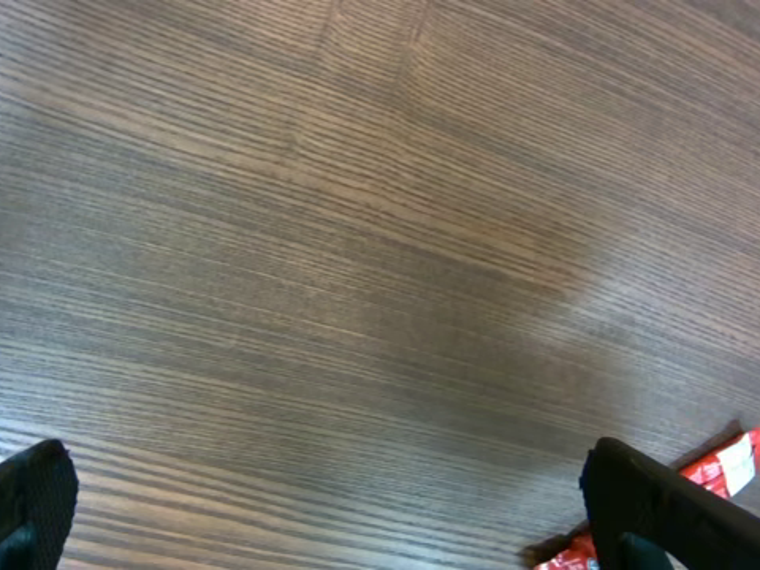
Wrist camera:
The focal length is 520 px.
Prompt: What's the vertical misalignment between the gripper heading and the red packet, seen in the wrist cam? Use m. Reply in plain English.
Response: 0.144 m down.

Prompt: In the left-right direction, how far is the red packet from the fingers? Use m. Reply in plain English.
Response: About 0.222 m to the right, I think.

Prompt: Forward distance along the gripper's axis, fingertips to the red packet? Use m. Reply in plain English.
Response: 0.141 m or so.

